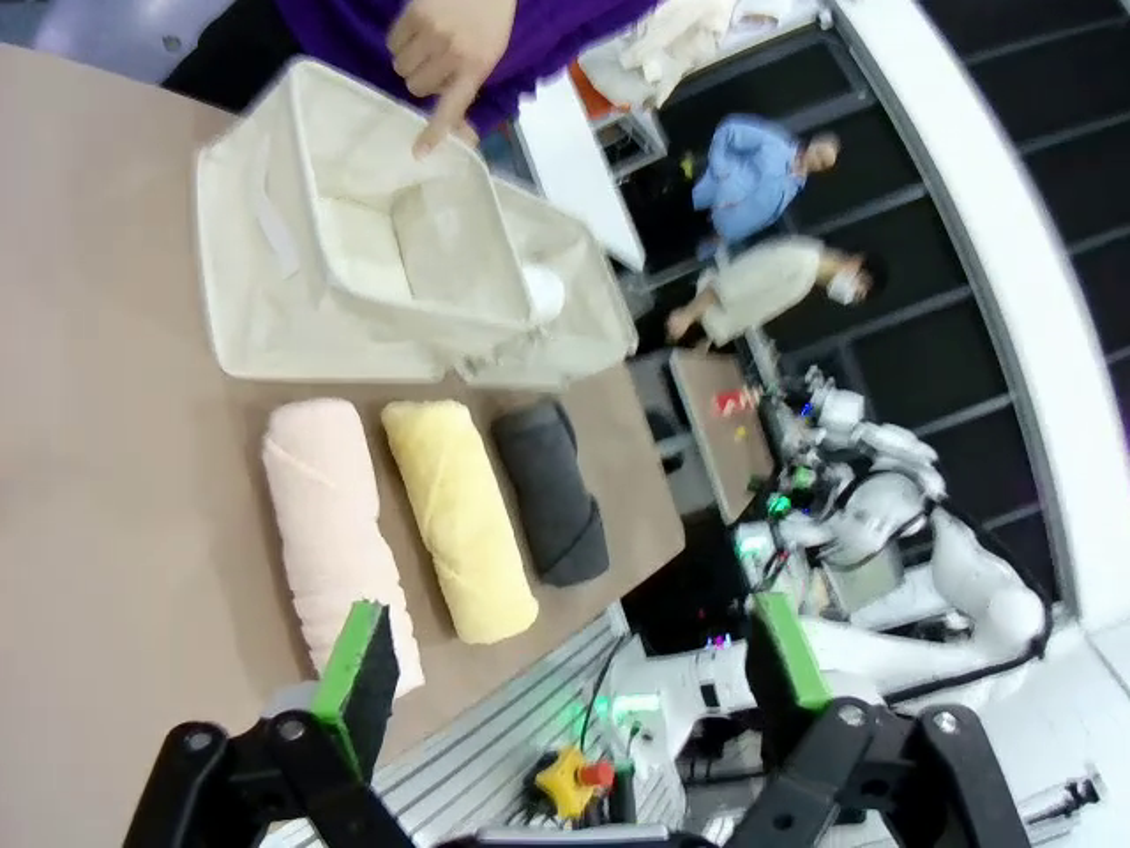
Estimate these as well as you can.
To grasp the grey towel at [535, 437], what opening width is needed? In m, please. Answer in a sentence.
Width-wise, the grey towel at [535, 437] comes in at 0.075 m.
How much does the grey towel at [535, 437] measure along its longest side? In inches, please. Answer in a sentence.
The longest visible dimension of the grey towel at [535, 437] is 7.8 in.
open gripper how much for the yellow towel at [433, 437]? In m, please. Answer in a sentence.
The estimated width of the yellow towel at [433, 437] is 0.077 m.
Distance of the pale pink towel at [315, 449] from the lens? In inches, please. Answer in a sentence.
The estimated depth of the pale pink towel at [315, 449] from the camera is 16.4 in.
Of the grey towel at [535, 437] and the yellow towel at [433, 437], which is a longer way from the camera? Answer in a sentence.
Of the pair the grey towel at [535, 437] and the yellow towel at [433, 437], the one farther out is the grey towel.
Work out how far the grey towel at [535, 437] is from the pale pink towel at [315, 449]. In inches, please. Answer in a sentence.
The vector from the grey towel at [535, 437] to the pale pink towel at [315, 449] has a length of 12.4 in.
